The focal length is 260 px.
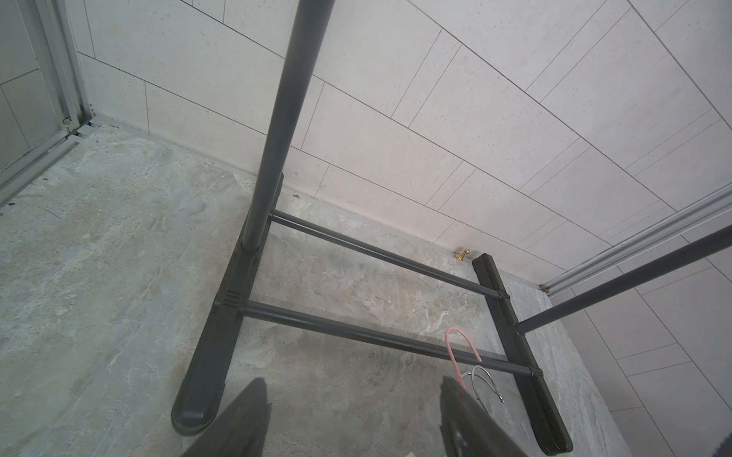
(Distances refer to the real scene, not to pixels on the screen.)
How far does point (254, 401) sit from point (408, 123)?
45.3cm

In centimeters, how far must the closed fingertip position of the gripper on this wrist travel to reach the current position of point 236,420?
4.1

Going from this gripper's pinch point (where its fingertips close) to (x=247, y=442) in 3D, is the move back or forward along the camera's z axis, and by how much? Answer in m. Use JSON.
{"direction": "back", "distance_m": 0.022}

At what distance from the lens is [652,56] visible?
377 millimetres

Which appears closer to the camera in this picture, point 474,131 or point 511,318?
point 474,131

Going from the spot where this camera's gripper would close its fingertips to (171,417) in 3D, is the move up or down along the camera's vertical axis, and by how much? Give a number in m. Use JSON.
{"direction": "down", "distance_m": 0.101}

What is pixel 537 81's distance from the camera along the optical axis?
40.1 cm

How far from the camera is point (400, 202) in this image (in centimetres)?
56.2

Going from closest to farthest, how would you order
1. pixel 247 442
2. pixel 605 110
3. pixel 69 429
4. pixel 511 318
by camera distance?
1. pixel 247 442
2. pixel 69 429
3. pixel 605 110
4. pixel 511 318

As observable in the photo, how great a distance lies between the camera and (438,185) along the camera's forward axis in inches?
21.06

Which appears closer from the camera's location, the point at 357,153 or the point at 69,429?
the point at 69,429

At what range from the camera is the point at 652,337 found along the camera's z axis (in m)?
0.597

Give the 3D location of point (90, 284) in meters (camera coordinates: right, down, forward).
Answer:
(-0.276, 0.043, 0.266)

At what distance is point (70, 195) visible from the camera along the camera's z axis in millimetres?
305

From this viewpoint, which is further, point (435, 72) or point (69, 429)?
point (435, 72)

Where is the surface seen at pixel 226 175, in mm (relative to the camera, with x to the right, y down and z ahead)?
(-217, -101, 428)

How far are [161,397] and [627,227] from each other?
0.952 meters

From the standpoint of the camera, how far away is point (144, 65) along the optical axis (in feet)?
1.223

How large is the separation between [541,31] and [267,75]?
398mm

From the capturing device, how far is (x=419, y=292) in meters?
0.496

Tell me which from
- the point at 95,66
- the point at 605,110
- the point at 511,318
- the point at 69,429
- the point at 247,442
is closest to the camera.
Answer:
the point at 247,442

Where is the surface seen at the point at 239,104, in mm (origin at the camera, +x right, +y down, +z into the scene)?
(-189, -206, 415)

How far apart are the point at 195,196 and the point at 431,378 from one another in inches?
17.60

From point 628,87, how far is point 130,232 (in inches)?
29.43

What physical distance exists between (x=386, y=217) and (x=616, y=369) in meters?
0.677

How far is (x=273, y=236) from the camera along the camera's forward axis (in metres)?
0.411

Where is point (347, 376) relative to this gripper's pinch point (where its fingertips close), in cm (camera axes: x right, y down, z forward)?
(-1.1, 11.9, 24.5)
